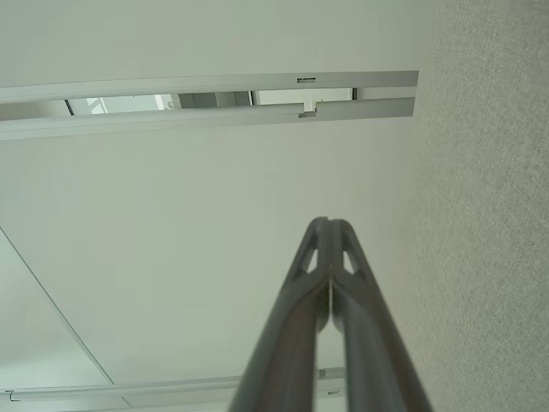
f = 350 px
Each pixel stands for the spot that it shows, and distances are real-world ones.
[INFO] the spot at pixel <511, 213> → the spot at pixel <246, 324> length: 1010 mm
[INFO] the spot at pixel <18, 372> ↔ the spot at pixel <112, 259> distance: 684 mm
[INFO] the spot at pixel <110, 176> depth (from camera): 827 mm
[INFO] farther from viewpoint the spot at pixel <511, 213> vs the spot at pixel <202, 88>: The spot at pixel <202, 88>
